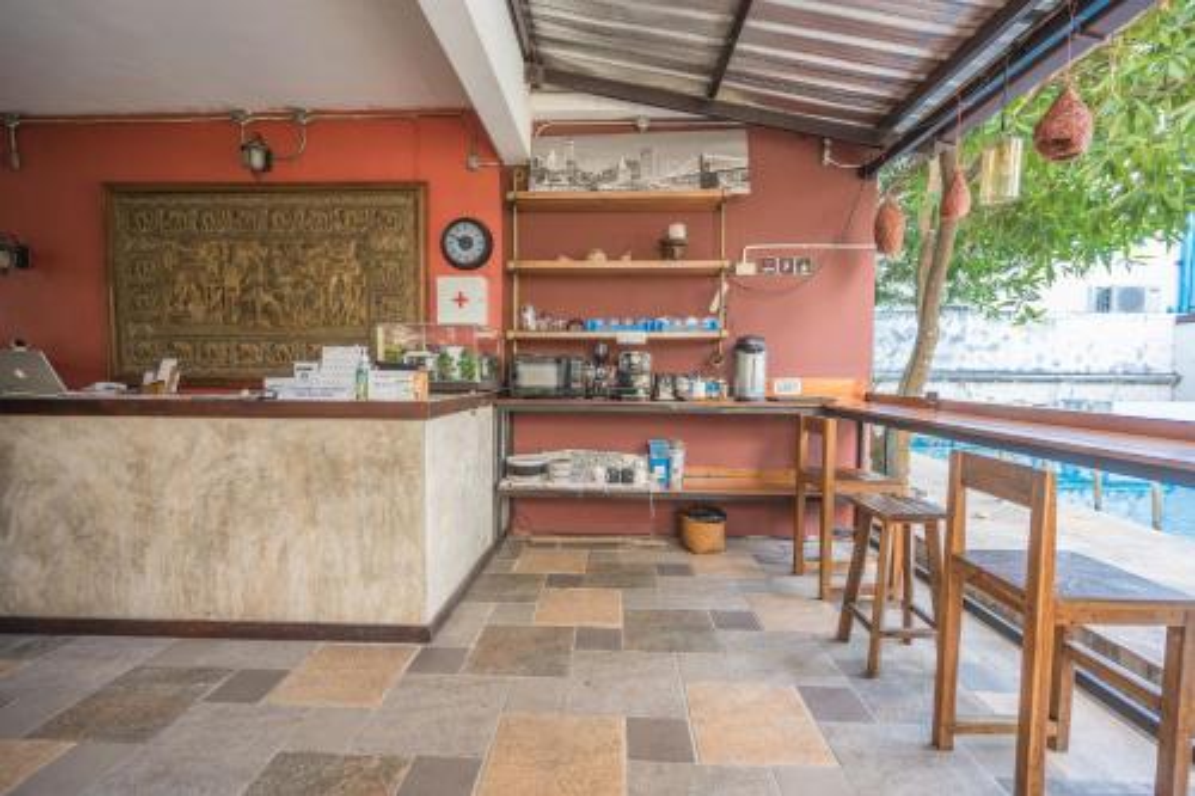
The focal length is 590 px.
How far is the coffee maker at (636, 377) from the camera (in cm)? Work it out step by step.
Edges: (634, 349), (634, 400)
True span ≈ 32.5 cm
Span in pixels = 400 − 349 = 51 px
Distance from the camera = focal length × true span / span in pixels = 590 × 32.5 / 51 = 376.0 cm
